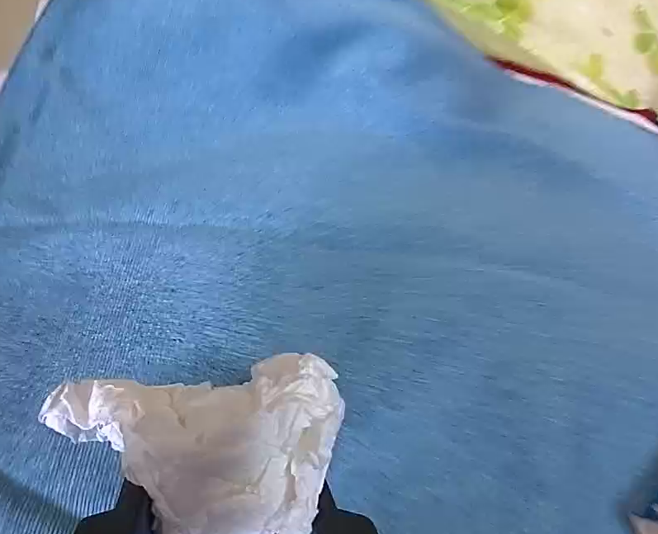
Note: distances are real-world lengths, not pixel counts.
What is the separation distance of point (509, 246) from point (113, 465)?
194 mm

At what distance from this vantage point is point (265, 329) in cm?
16.7

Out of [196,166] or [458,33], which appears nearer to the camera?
[196,166]

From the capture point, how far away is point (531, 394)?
0.17 m

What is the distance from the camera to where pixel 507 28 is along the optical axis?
1.698 ft

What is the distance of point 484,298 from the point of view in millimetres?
202

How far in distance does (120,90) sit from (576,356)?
25.5cm

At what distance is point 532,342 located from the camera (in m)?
0.19

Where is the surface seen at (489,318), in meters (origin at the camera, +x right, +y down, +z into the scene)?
(0.065, 0.019, 0.195)

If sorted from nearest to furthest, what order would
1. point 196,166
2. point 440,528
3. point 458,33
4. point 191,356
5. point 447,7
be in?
point 440,528
point 191,356
point 196,166
point 458,33
point 447,7

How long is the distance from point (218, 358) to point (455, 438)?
8.2 cm

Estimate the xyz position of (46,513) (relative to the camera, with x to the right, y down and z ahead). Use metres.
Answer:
(-0.073, 0.065, 0.107)

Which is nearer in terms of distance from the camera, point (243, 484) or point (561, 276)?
point (243, 484)

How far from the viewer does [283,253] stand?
0.636 feet

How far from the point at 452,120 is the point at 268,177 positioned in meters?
0.14

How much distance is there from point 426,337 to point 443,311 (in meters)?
0.02

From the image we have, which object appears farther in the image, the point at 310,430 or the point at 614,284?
the point at 614,284

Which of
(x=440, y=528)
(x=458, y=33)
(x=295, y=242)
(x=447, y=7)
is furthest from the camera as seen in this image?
(x=447, y=7)

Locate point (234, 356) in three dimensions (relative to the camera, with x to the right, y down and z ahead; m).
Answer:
(-0.030, 0.028, 0.157)

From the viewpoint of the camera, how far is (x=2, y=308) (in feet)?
0.49

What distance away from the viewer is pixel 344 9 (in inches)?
12.14

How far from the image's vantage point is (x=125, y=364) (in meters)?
0.15

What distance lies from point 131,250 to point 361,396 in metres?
0.10
